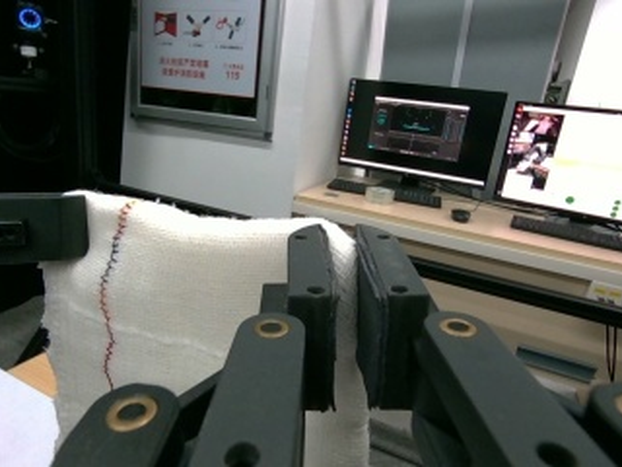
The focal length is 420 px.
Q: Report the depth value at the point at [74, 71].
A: Roughly 4.4 feet.
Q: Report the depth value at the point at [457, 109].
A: Roughly 5.3 feet.
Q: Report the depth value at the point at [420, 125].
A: Roughly 5.5 feet.
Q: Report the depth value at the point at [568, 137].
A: Roughly 4.7 feet.
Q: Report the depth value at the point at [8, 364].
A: Roughly 5.0 feet.
